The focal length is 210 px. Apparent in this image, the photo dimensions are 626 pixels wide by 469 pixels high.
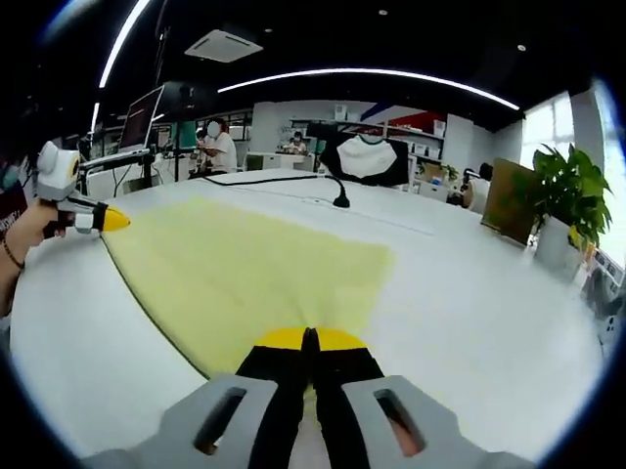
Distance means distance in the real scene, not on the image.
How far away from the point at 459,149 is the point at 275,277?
5.255m

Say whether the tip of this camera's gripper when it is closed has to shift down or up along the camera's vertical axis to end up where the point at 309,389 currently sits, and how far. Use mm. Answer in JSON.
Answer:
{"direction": "down", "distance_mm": 28}

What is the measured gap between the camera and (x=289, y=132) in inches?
219.55

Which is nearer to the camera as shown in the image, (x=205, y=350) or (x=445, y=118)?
(x=205, y=350)

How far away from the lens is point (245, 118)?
18.815 ft

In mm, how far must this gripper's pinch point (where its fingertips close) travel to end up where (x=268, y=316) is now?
42

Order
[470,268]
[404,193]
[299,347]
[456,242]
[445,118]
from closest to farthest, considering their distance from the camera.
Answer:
[299,347] → [470,268] → [456,242] → [404,193] → [445,118]

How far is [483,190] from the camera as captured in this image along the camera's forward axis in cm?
175.1

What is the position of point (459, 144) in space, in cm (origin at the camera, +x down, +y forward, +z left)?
(-208.9, 355.6, -345.1)

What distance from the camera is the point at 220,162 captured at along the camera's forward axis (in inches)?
80.52

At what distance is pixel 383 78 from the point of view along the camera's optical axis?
3.333 m

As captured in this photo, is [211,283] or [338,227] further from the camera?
[338,227]

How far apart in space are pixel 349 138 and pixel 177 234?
105.8 cm

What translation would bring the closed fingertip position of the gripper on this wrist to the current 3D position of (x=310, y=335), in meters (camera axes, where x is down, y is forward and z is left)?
(0.002, -0.022, 0.012)

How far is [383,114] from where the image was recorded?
4418 mm

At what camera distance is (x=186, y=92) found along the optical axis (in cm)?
134.8

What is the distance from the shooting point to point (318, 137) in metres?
3.609

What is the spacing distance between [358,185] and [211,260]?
2.470 ft

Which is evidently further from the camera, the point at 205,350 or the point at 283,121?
the point at 283,121

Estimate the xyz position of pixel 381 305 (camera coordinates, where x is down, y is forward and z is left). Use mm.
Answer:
(60, 159, -59)

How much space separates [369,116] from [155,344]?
18.736 feet

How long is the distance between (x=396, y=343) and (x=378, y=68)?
13.234 feet

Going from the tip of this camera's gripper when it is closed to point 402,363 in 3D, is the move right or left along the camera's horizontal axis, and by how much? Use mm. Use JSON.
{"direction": "right", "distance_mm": 47}

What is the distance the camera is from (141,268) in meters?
0.150

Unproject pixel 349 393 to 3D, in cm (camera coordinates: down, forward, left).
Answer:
(5.0, 4.9, -1.2)

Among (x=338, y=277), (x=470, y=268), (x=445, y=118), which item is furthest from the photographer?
(x=445, y=118)

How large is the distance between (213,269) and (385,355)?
0.526 ft
